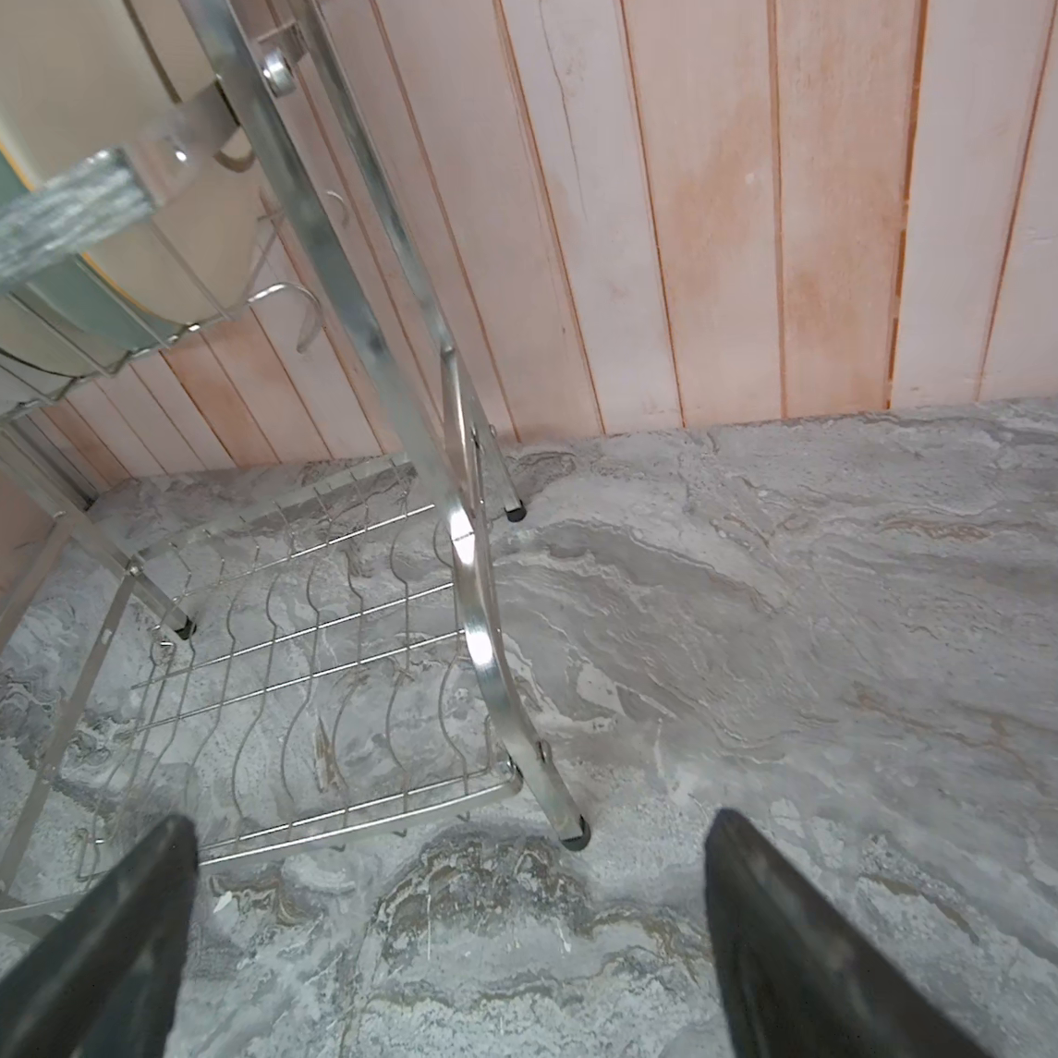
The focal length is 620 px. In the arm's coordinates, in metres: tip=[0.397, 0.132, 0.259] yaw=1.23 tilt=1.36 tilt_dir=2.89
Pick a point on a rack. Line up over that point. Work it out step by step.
Rack: at (370, 736)
Where the gripper would land: below the image
Offset right in the image ≈ -0.160 m
Offset up in the image ≈ 0.183 m
Image right, in the arm's axes = (cos(yaw), sin(yaw)) = (cos(1.23), sin(1.23)) = (0.334, 0.942)
Image up, in the arm's axes = (-sin(yaw), cos(yaw)) = (-0.942, 0.334)
Move = offset right · image right + offset up · image up = -0.160 · (0.334, 0.942) + 0.183 · (-0.942, 0.334) = (-0.226, -0.090) m
Target = tip + move = (0.397, 0.132) + (-0.226, -0.090) = (0.171, 0.042) m
Distance to move = √((-0.226)² + (-0.090)²) = 0.243 m
Lined up to begin with (within 0.02 m)? 0.243 ≥ 0.02, so no
